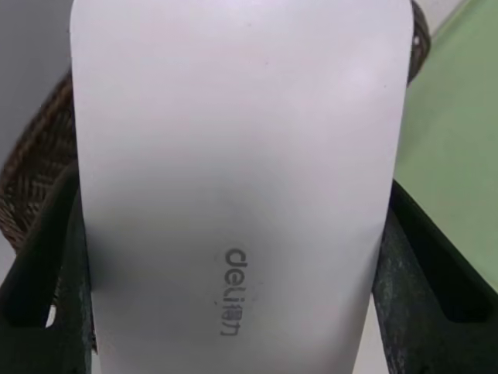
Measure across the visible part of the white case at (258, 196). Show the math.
Physical size ~ 6.5 cm
Opposite edges: (80, 196), (389, 196)
Apparent size = 389 - 80 = 309 px
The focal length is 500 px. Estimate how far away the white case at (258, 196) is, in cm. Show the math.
Depth = focal length * physical size / apparent size = 500 * 6.5 / 309 = 10.5 cm
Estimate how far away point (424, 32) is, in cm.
26.9
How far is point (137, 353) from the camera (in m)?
0.123
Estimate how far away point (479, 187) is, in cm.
33.0
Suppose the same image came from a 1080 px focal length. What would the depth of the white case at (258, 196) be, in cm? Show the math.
Depth = focal length * physical size / apparent size = 1080 * 6.5 / 309 = 22.7 cm
